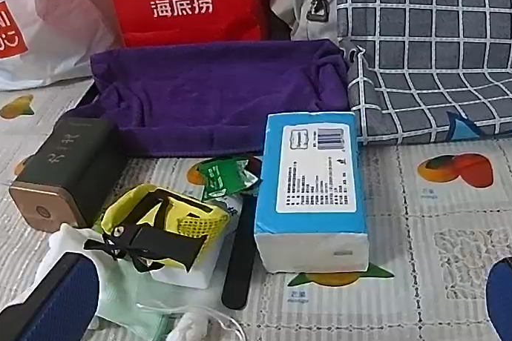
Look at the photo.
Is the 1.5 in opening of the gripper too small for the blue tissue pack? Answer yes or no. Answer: yes
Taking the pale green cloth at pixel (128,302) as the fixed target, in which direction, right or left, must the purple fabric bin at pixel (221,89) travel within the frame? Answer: left
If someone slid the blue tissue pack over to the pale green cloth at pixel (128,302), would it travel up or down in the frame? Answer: down
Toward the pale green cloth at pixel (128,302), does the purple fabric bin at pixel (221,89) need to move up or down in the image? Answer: down
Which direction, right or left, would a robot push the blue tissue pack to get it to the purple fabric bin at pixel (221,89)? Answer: left
